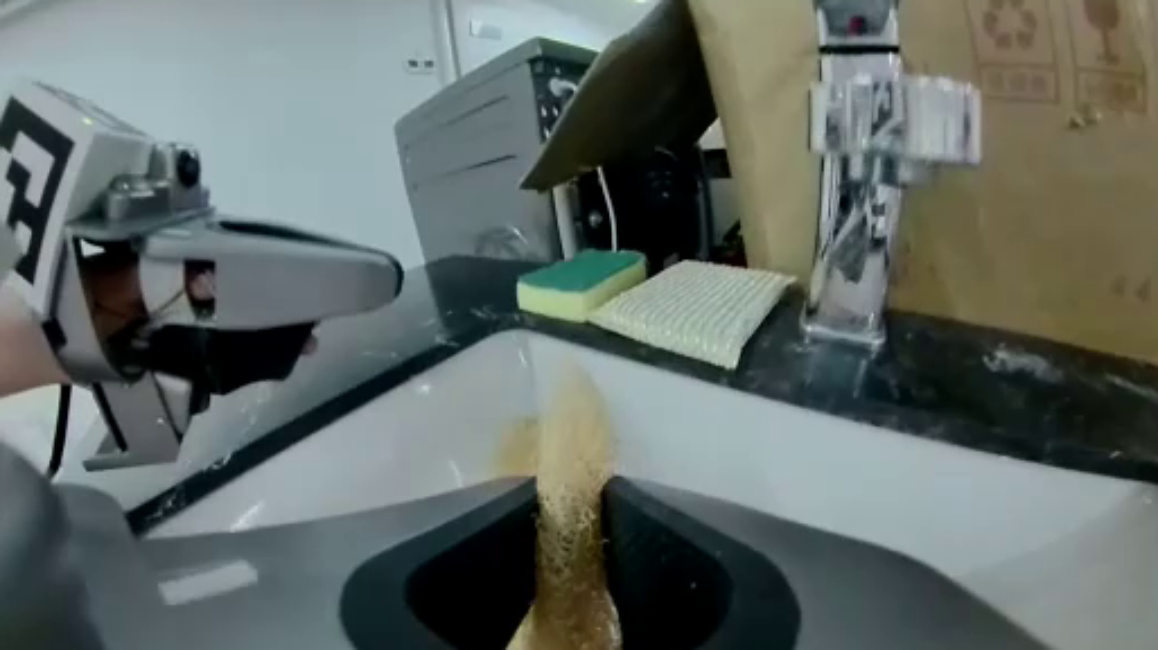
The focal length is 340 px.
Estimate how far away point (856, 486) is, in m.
0.131
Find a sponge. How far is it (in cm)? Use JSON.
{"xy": [565, 290], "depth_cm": 22.3}
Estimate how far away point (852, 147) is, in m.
0.123
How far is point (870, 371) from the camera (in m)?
0.137
